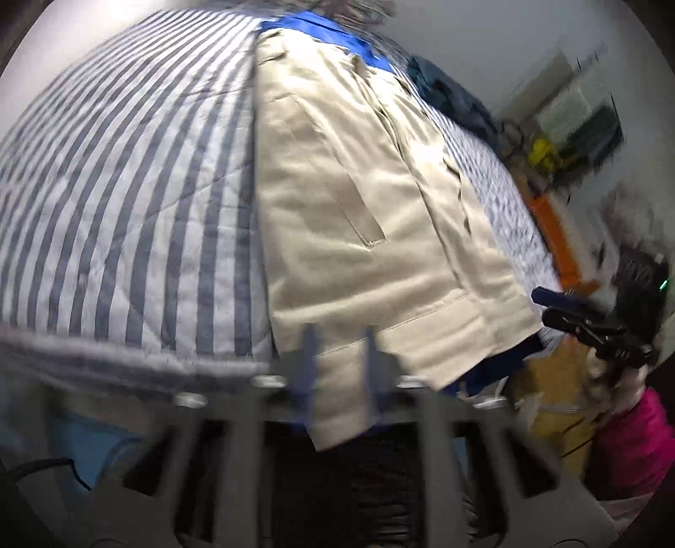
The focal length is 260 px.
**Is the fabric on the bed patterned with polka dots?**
No, it has stripes.

**Which of the two, the beige coat @ (359, 210) or point (517, 87), is further from the camera?**
The more distant is point (517, 87).

**From this vantage point, how far off is point (290, 320), in cm?**
13.1 cm or so.

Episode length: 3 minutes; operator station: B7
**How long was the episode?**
3 minutes

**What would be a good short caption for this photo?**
Robot gripper facing clothing on a bed

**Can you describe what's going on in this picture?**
A gripper's two fingers point toward a beige garment laid out on a striped bed, with another gripper-like device held by someone in a pink sleeve at the right.

